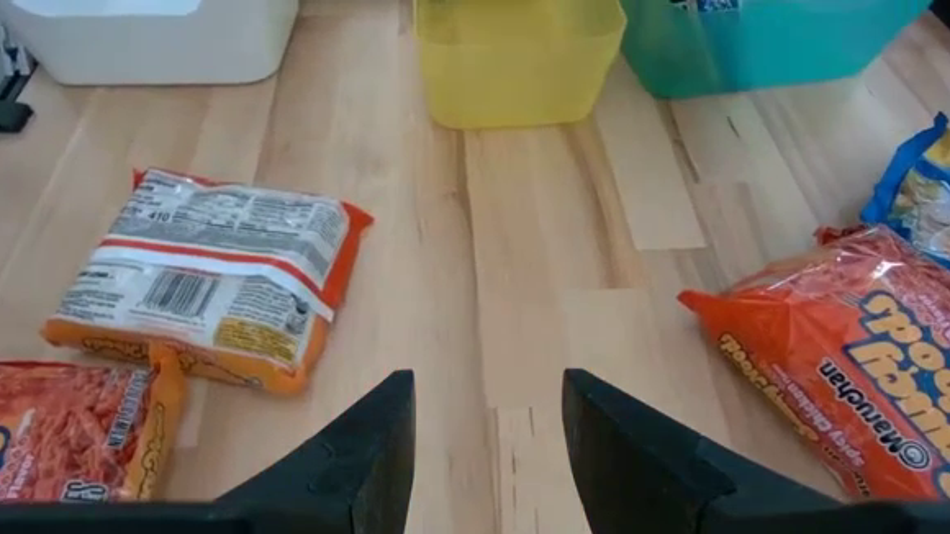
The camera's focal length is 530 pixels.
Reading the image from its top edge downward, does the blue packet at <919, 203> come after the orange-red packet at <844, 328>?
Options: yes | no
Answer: no
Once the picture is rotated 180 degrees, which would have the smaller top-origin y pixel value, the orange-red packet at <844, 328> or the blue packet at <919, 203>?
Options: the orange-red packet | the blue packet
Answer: the orange-red packet
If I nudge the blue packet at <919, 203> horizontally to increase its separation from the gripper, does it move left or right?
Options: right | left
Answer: right
